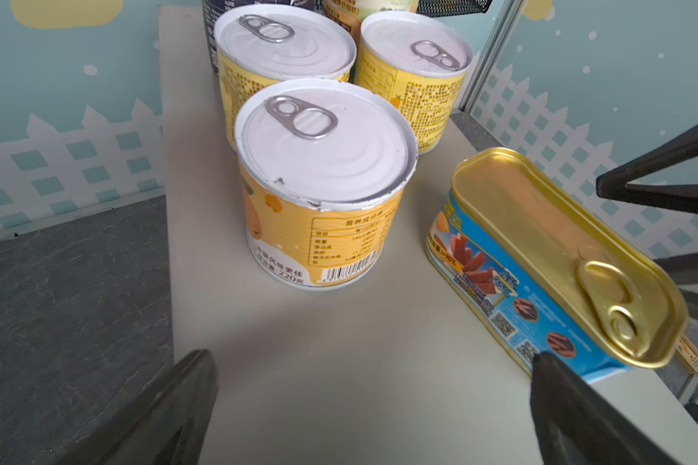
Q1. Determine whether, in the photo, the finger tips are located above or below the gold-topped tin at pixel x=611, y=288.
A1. Below

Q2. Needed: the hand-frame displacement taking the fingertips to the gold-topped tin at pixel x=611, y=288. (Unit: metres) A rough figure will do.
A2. Right 0.09 m / up 0.00 m / forward 0.03 m

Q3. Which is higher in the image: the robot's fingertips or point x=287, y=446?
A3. The robot's fingertips

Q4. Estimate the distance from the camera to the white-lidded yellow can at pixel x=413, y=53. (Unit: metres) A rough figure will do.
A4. 0.20 m

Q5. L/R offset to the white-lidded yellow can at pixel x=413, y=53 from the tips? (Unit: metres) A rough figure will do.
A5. Right 0.03 m

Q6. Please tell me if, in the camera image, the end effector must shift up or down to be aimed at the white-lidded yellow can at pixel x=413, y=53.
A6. Up

